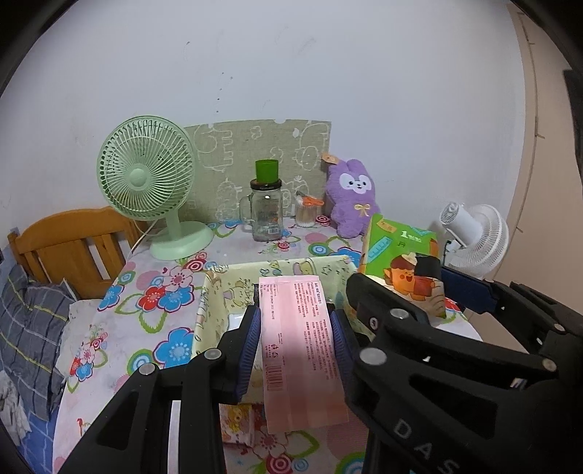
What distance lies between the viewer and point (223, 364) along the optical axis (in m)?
0.071

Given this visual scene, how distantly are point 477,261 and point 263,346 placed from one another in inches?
30.39

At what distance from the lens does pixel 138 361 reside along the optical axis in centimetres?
24.6

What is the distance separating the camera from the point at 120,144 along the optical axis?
0.273 m

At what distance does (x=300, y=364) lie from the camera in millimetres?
99

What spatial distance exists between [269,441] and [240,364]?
0.650ft

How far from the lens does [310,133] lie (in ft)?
1.783

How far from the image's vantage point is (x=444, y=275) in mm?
122

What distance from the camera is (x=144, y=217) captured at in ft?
1.258

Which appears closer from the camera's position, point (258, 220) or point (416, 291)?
point (416, 291)

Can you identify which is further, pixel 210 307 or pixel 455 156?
pixel 455 156

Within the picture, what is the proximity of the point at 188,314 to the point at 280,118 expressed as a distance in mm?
506

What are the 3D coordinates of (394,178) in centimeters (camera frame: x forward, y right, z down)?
(64.9, 32.8, -24.8)

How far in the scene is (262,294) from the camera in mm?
129

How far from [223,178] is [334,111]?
1.176 ft

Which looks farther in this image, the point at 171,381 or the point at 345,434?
the point at 345,434

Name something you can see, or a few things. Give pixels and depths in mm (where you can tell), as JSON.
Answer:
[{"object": "pink soft pack", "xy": [301, 350], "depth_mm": 104}, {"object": "small cotton swab jar", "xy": [305, 213], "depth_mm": 583}, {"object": "green desk fan", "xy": [149, 182], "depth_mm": 327}, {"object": "green pack", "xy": [401, 255], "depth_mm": 128}, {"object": "wooden headboard", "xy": [68, 241]}, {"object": "pale printed fabric basket", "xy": [211, 292], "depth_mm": 260}]

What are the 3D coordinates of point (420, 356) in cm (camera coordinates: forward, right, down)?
(6.0, 4.2, 3.3)
